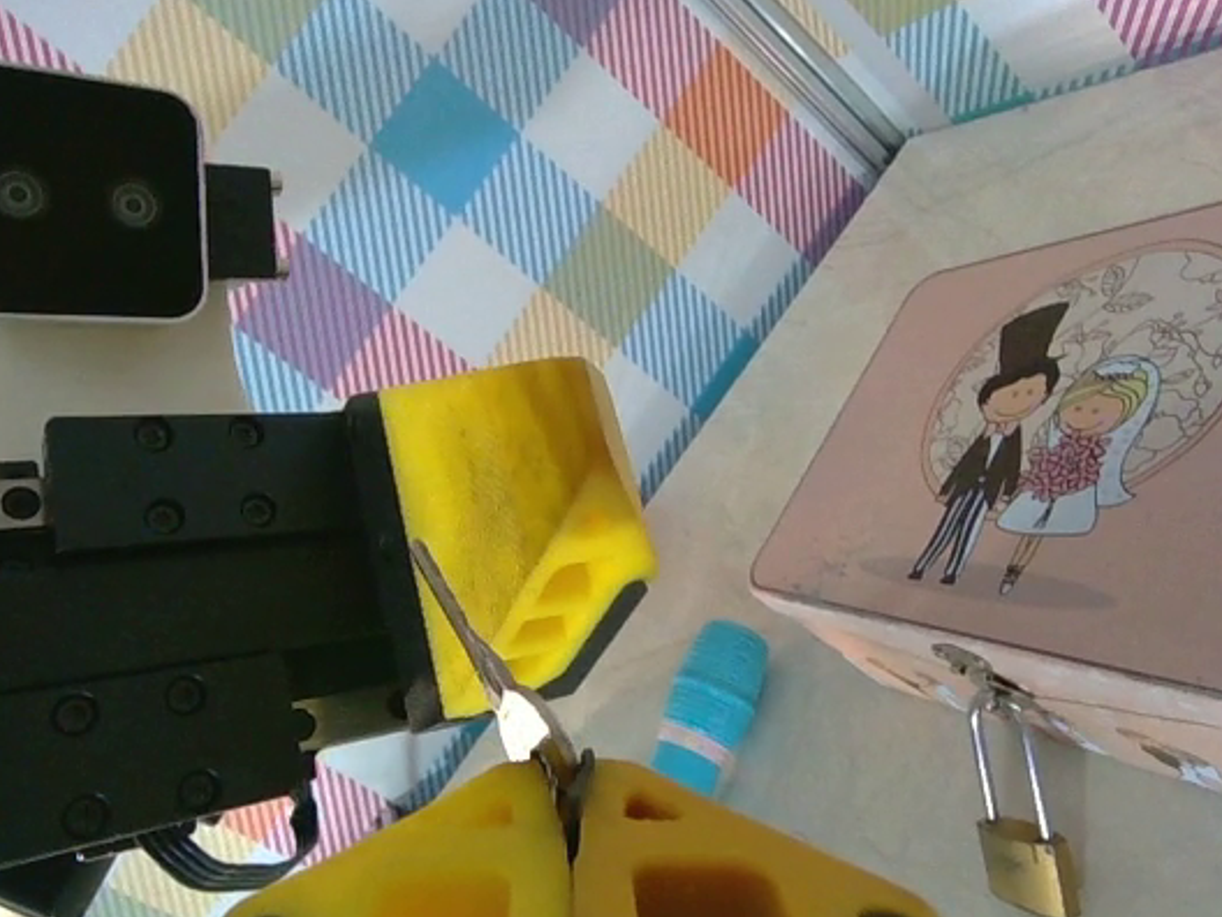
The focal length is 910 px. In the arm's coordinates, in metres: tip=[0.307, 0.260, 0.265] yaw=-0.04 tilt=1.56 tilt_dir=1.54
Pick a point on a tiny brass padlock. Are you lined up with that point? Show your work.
Tiny brass padlock: pixel (1026, 860)
Going straight down, the gripper lands at: (570, 818)
Error right in the picture ≈ -0.028 m (measured parallel to the ground, though from here the point appears right of the landing spot)
Error up in the picture ≈ 0.138 m (measured parallel to the ground, though from here the point appears below the landing spot)
Picture right, in the arm's axes = (cos(yaw), sin(yaw)) = (cos(-0.04), sin(-0.04)) = (0.999, -0.040)
Picture up, in the arm's axes = (-sin(yaw), cos(yaw)) = (0.040, 0.999)
Move = error right × picture right + error up × picture up = -0.028 × (0.999, -0.040) + 0.138 × (0.040, 0.999) = (-0.022, 0.139) m
Target = tip + move = (0.307, 0.260) + (-0.022, 0.139) = (0.285, 0.399) m
Length of the move = √((-0.022)² + 0.139²) = 0.141 m
Lined up (within 0.02 m)? 0.141 ≥ 0.02, so no
